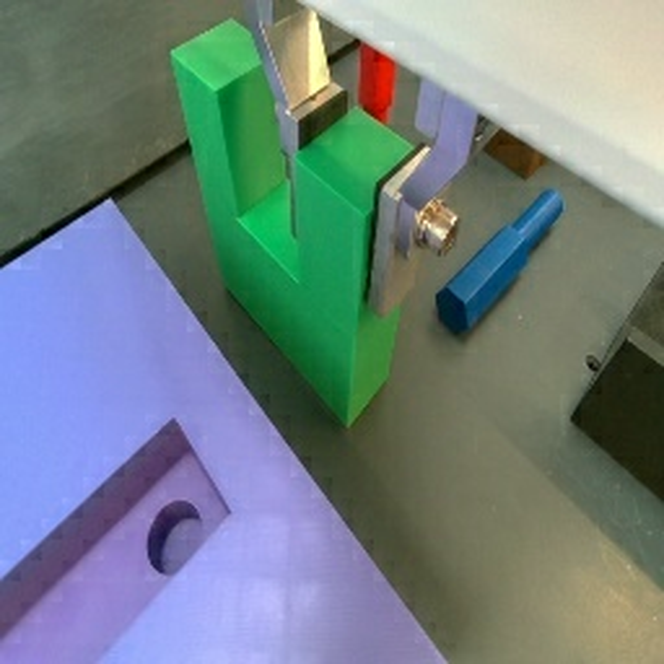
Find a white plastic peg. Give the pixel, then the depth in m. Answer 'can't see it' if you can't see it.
can't see it
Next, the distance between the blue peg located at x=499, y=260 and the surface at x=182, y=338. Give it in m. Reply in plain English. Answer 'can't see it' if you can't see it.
~0.16 m
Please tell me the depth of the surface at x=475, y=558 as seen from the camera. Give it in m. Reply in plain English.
The surface at x=475, y=558 sits about 0.17 m away.
